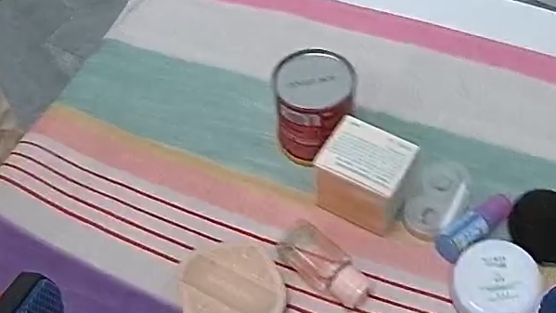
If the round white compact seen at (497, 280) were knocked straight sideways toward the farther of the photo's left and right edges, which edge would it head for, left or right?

left

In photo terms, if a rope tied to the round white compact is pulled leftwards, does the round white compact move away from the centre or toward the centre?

toward the centre

